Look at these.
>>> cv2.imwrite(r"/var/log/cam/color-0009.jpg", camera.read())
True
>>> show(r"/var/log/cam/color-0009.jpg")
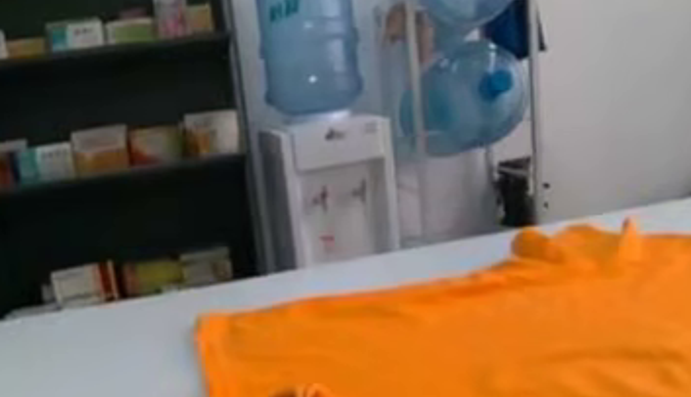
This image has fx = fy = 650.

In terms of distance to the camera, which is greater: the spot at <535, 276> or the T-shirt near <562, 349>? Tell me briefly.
I'd go with the spot at <535, 276>.
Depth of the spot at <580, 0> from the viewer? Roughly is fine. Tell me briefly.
7 feet or so.
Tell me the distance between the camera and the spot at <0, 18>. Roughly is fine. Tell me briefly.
6 feet, roughly.
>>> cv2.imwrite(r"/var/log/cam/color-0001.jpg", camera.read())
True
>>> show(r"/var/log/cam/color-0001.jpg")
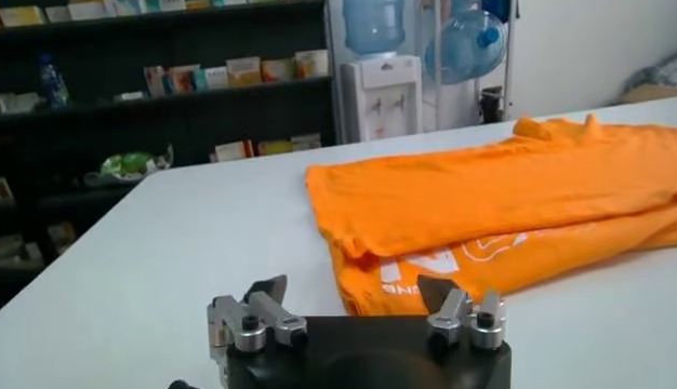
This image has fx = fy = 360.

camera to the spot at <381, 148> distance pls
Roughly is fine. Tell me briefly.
2 feet from the camera.
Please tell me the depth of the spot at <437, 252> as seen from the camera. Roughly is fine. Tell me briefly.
Depth: 1 foot.
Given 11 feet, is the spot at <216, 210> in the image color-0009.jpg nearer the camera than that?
Yes.
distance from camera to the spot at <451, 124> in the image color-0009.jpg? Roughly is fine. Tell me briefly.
Roughly 6 feet.
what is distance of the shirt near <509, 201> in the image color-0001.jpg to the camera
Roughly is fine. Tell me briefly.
It's 1 foot away.
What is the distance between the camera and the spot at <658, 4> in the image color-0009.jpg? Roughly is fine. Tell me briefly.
8 feet.
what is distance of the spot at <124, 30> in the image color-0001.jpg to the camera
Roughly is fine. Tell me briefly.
Roughly 5 feet from the viewpoint.
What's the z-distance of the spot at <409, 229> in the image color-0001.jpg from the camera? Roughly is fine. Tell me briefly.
Roughly 1 foot from the viewpoint.
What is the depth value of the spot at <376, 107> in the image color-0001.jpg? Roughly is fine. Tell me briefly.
That's 5 feet.
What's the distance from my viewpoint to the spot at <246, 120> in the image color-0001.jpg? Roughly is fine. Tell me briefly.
Looks like 6 feet.
